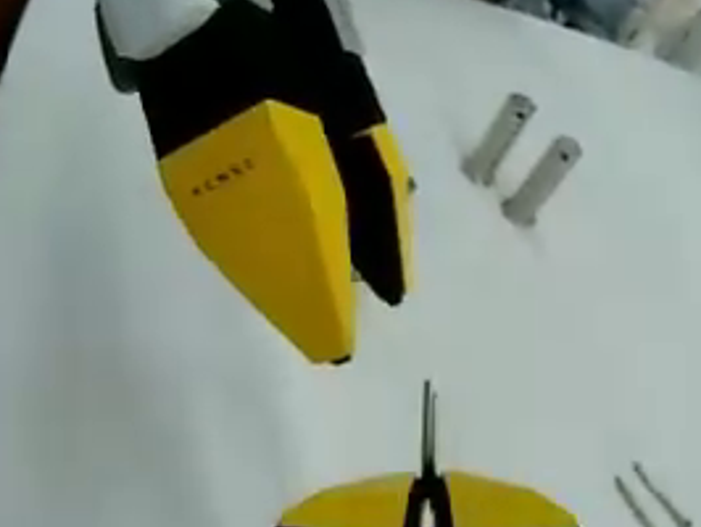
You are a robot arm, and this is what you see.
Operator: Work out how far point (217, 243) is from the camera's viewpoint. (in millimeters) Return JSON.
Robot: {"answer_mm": 99}
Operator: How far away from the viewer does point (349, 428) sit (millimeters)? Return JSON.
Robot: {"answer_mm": 226}
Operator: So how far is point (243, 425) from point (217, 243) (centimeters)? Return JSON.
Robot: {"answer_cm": 13.3}
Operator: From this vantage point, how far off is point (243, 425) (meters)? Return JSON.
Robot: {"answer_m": 0.213}
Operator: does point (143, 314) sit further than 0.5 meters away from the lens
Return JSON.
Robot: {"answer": false}
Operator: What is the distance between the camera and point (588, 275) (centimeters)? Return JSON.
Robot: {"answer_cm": 34.2}
